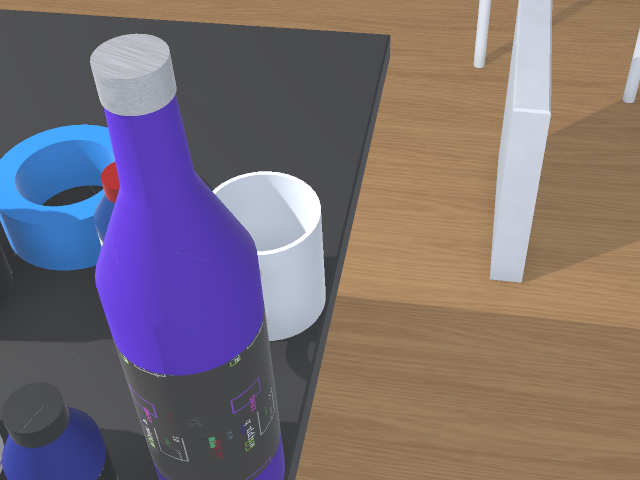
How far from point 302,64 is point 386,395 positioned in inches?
35.88

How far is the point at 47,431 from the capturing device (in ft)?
1.448

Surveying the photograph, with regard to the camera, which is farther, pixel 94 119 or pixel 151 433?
pixel 94 119

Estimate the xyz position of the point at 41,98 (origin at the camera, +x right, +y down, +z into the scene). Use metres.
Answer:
(-0.256, -0.130, 0.837)

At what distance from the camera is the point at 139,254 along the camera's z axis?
388 millimetres

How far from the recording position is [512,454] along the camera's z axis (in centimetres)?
154.6

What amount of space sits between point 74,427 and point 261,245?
240 mm

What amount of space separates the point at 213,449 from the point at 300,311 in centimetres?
16.2

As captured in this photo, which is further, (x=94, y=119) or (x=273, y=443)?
(x=94, y=119)

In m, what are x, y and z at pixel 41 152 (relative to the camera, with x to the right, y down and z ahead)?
(-0.217, -0.068, 0.711)

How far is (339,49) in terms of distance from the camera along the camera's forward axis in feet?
2.862

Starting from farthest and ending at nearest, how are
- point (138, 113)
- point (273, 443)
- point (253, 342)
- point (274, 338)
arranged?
1. point (274, 338)
2. point (273, 443)
3. point (253, 342)
4. point (138, 113)

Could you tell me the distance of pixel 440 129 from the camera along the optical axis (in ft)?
7.100

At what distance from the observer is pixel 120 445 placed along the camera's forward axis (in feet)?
1.884

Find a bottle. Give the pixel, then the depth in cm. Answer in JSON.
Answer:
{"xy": [181, 286], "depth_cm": 39.3}

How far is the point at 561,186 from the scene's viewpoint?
200.8cm

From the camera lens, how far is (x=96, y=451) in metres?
0.470

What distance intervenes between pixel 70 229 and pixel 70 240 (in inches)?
0.43
